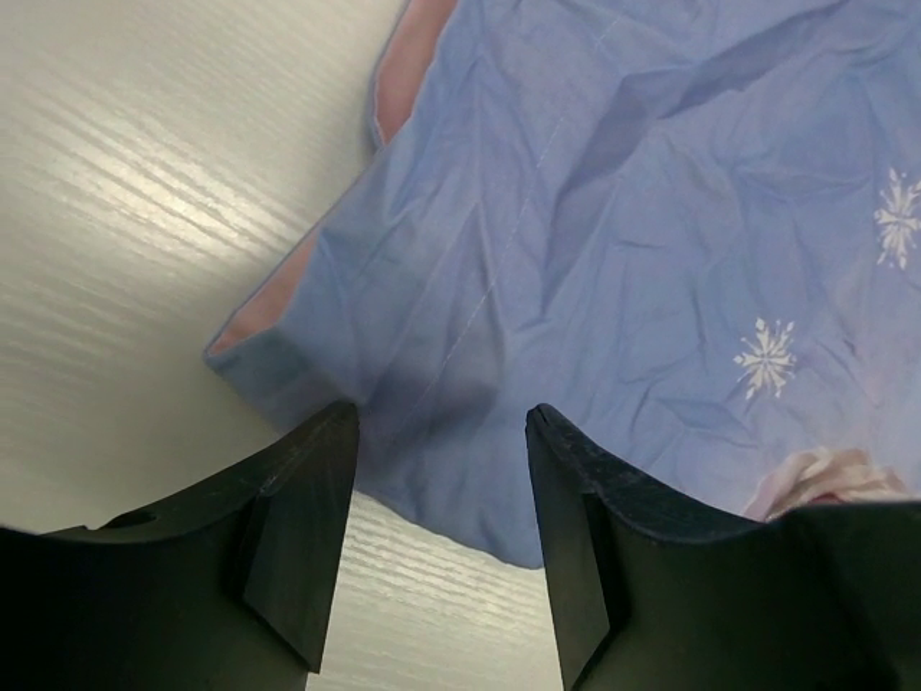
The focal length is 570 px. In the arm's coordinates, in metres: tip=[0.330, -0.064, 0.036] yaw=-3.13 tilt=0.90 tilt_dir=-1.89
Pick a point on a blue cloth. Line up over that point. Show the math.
Blue cloth: at (638, 216)
Spot straight below the gripper: (429, 409)
Gap right in the picture ~ 0.080 m
Gap up in the picture ~ 0.061 m
Picture right, in the arm's axes = (cos(yaw), sin(yaw)) = (cos(-3.13), sin(-3.13)) = (-1.000, -0.012)
Picture up, in the arm's axes = (-sin(yaw), cos(yaw)) = (0.012, -1.000)
Move = gap right * picture right + gap up * picture up = 0.080 * (-1.000, -0.012) + 0.061 * (0.012, -1.000) = (-0.079, -0.062) m
Target = tip + move = (0.330, -0.064) + (-0.079, -0.062) = (0.251, -0.126) m
Length of the move = sqrt((-0.079)**2 + (-0.062)**2) = 0.100 m
Already lined up (within 0.02 m)? 0.100 >= 0.02, so no
